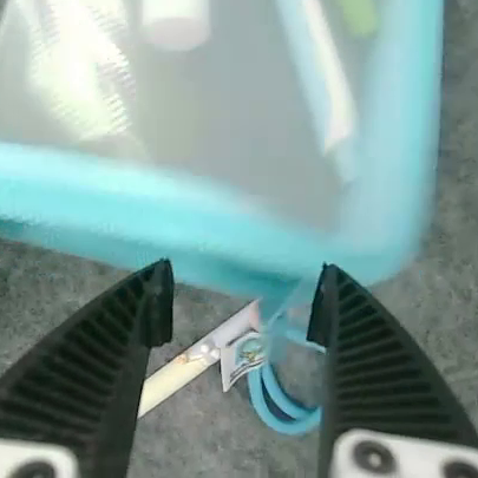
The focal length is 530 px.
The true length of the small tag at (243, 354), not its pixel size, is 24 millimeters.
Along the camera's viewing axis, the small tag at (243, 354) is 250 millimeters out.
